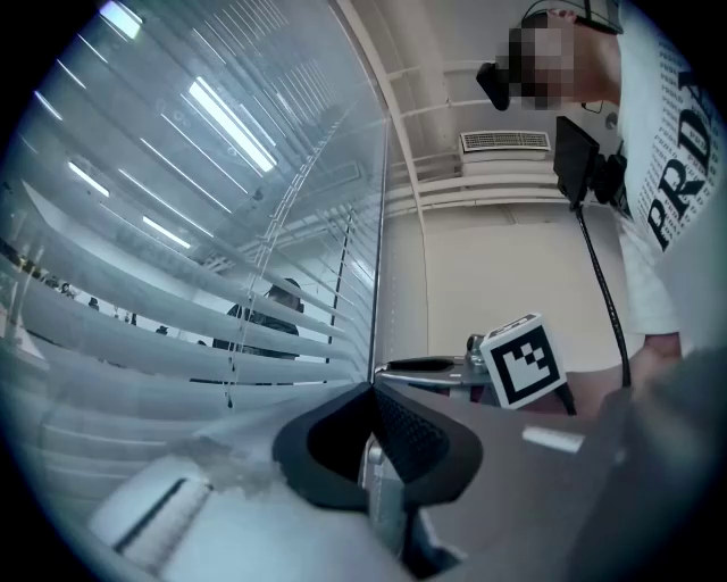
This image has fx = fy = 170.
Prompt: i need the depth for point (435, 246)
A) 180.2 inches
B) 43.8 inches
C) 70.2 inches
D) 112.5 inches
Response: C

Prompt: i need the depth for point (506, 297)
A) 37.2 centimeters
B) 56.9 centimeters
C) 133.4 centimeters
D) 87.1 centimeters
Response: C

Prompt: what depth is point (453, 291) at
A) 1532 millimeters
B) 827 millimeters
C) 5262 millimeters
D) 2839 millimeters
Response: A

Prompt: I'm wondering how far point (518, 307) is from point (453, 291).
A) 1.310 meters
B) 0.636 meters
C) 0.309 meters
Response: B

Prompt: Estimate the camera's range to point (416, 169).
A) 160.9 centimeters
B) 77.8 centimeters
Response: A

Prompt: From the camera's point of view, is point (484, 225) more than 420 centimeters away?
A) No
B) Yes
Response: A

